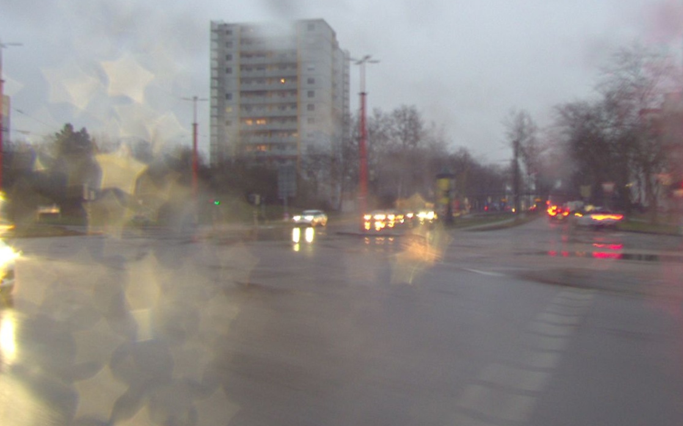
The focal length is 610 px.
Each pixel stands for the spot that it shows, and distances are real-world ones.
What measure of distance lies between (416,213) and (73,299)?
62316 mm

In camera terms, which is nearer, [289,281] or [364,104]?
[289,281]

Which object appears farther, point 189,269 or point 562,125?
point 562,125

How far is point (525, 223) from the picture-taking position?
2542 inches

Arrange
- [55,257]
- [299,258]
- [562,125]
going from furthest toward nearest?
[562,125]
[55,257]
[299,258]

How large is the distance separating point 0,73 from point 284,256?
32665mm

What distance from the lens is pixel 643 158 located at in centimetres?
5129

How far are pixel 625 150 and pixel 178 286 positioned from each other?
47.3 meters

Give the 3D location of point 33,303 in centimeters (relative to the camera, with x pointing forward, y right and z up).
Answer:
(1026, -483, -139)

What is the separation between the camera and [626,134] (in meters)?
51.4

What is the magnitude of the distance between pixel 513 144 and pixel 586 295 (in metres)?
60.6

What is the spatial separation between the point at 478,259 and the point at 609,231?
73.8 ft

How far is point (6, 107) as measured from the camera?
4311 centimetres

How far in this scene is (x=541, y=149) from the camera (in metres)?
74.5

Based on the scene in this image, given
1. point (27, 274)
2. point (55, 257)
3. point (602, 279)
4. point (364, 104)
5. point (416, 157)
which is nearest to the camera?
point (602, 279)

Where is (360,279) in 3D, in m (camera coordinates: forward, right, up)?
(12.83, 0.43, -1.35)

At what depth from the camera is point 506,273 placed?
13.1 metres

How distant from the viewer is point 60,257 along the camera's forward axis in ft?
67.3

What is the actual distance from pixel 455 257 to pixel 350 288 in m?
8.22

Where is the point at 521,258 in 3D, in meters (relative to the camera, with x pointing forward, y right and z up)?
(17.38, 5.26, -1.30)

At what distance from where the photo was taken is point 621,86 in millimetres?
50236

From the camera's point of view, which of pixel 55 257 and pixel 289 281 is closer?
pixel 289 281

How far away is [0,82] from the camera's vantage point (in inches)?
1679
